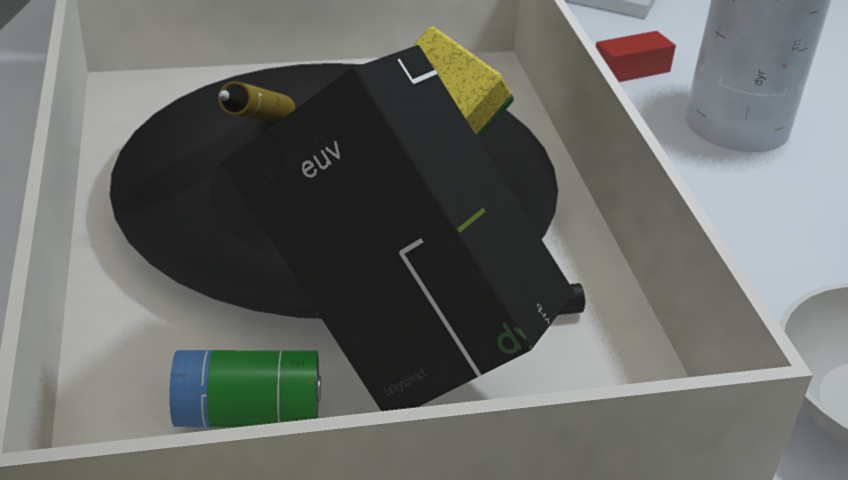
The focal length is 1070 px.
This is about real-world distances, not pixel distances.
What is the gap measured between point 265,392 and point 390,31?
1.141 ft

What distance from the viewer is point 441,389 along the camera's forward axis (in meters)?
0.43

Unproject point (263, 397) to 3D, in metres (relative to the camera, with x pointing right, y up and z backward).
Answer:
(-0.067, -0.066, -0.448)

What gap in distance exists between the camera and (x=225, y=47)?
0.71 m

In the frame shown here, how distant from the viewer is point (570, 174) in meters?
0.64

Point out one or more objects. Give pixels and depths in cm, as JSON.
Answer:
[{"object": "box", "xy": [401, 231], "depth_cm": 42.0}, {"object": "marker", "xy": [254, 102], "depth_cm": 56.7}]

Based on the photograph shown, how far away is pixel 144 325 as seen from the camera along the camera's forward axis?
20.31 inches

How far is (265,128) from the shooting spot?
25.60 inches

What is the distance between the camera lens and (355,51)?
73.0cm

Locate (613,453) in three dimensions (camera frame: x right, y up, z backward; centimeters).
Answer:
(7.3, -8.2, -41.4)

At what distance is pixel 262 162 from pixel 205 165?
18.8 cm

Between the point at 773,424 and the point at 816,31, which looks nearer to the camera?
the point at 773,424

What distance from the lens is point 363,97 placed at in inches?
16.12

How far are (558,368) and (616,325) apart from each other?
0.04 meters

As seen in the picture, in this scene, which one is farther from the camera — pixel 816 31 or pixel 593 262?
pixel 816 31

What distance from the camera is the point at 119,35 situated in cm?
69.0

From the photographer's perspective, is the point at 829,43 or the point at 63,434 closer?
the point at 63,434

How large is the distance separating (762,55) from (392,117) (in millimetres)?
309
